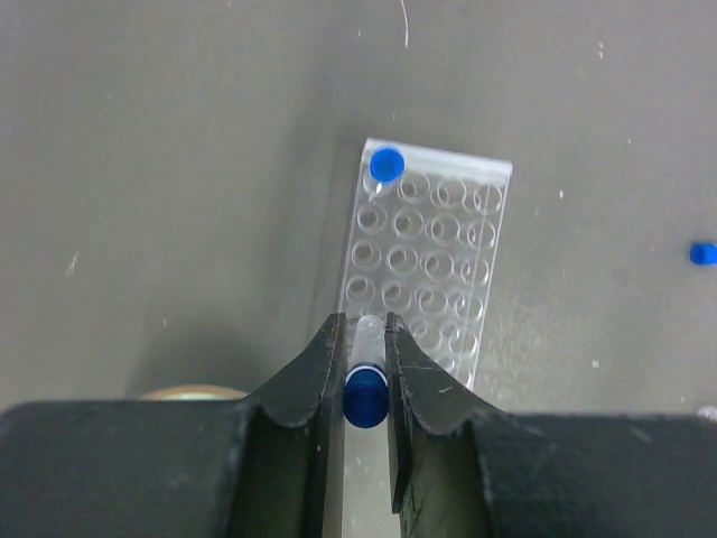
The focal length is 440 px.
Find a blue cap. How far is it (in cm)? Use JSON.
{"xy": [387, 167], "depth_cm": 16.5}
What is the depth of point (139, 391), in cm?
25.1
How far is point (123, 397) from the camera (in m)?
0.251
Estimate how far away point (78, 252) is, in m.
0.243
